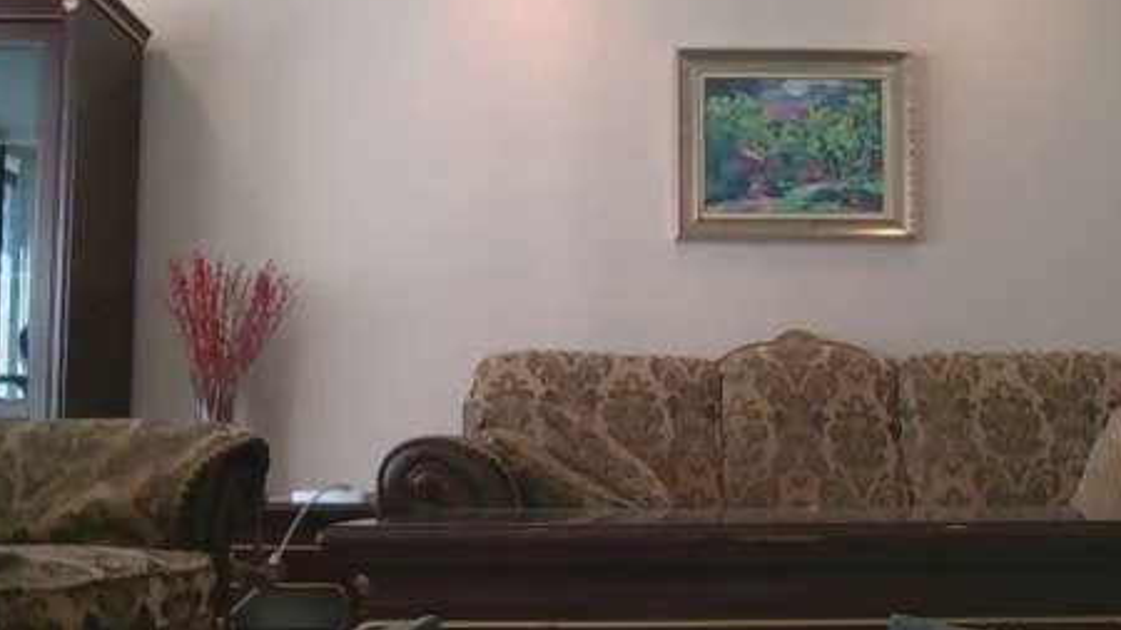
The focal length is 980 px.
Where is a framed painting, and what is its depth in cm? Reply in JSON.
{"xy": [793, 135], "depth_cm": 322.0}
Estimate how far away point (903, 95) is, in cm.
321.9
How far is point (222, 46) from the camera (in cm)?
324.5
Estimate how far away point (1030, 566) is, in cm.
103.6
